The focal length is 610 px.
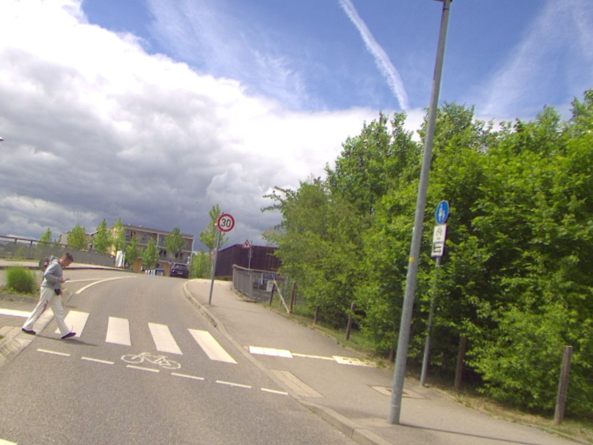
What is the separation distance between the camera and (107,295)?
67.0 ft

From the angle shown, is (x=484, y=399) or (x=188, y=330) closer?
(x=484, y=399)

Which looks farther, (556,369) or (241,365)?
(241,365)

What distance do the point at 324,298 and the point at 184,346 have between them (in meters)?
6.90

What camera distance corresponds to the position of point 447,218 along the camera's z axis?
467 inches

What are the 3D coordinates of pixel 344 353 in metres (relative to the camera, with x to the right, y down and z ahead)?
(1.06, 2.90, 14.33)

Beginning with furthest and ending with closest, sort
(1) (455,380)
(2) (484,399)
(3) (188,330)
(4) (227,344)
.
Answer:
(3) (188,330) > (4) (227,344) > (1) (455,380) > (2) (484,399)

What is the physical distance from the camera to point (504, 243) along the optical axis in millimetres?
10930

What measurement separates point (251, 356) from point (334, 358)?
210 cm

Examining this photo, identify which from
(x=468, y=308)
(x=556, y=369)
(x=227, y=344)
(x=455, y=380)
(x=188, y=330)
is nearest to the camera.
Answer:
(x=556, y=369)

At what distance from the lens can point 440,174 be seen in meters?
12.8

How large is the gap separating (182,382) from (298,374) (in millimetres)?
2991

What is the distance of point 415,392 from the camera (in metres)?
10.7

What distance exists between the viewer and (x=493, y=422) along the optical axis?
8.75m

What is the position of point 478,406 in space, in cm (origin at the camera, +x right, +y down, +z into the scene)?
(281, 280, 1013)

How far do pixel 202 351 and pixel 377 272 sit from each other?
4.09 metres

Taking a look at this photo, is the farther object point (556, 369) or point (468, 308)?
point (468, 308)

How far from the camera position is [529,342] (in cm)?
994

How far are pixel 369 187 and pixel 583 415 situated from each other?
20.6 metres

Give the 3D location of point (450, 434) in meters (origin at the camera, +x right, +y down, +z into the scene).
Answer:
(1.74, 2.36, 7.31)

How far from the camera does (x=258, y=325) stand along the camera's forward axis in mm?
16593

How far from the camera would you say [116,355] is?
384 inches

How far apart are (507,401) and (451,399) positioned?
84 centimetres
